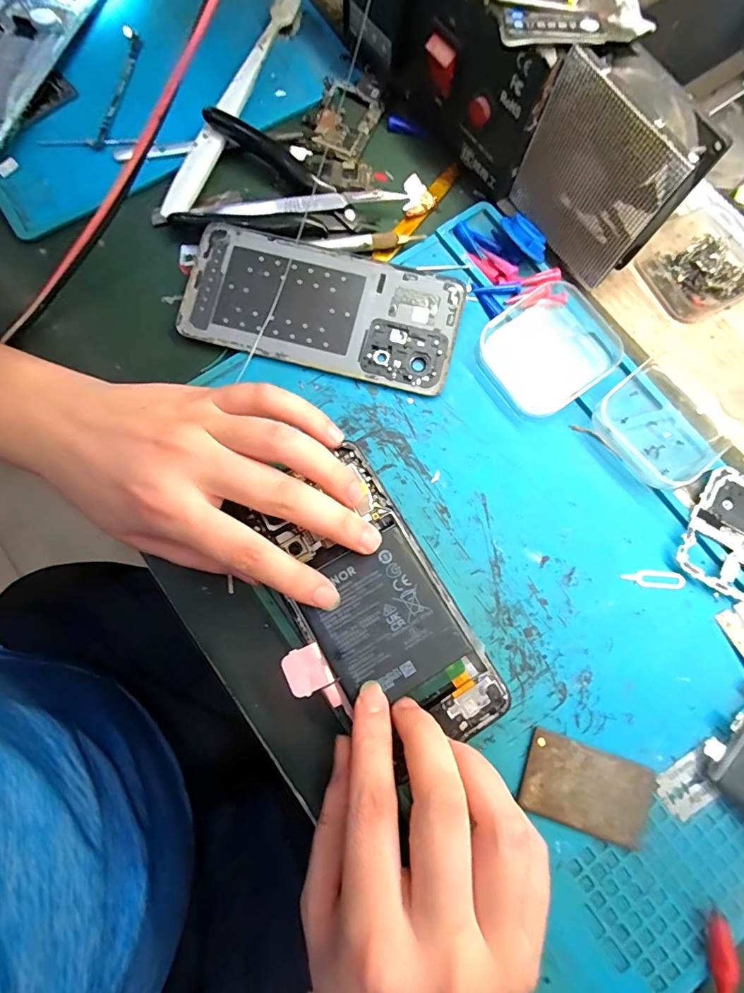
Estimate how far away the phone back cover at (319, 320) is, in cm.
26.0
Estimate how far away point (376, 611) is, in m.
0.218
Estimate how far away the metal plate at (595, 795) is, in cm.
21.4
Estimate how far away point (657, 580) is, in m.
0.234
